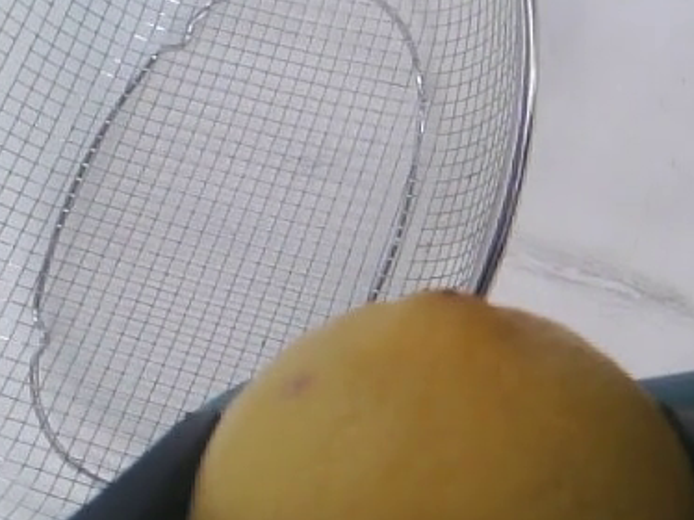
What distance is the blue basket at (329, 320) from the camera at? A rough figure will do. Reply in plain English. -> This photo doesn't show any blue basket.
Let me know the depth of the basket at (520, 52). A rough figure will do. Reply in plain English. -> It's roughly 287 mm from the lens.
Point to a lemon, then give the depth in mm. -> (442, 515), 81 mm
Give me the range from the camera to point (299, 86). A rough figure will do. Reply in plain English. -> Its depth is about 358 mm.
From this vantage point, how far off is point (680, 88)? A rough figure will do. Reply in plain English. -> 336 mm or so.
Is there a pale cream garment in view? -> no
